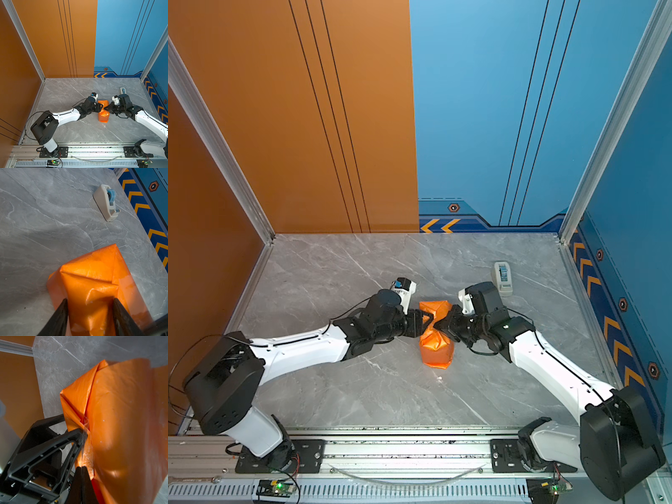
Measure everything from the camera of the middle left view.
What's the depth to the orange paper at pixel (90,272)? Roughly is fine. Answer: 0.09 meters
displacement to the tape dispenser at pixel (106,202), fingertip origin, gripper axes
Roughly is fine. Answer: 0.06 meters right; 0.08 meters up; 0.30 meters forward
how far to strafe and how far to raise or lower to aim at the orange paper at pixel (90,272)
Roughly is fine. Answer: 0.00 meters right; 0.03 meters up
